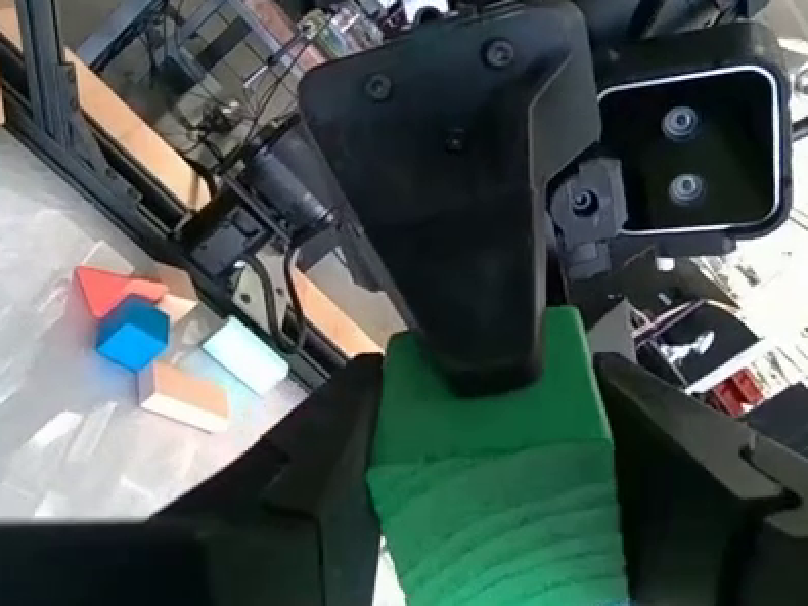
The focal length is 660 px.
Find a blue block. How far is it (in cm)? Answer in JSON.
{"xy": [136, 326], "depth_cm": 39.6}
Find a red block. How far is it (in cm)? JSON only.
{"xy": [105, 287], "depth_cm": 42.3}
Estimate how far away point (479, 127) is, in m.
0.123
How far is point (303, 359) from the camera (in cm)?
56.4
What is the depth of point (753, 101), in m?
0.157
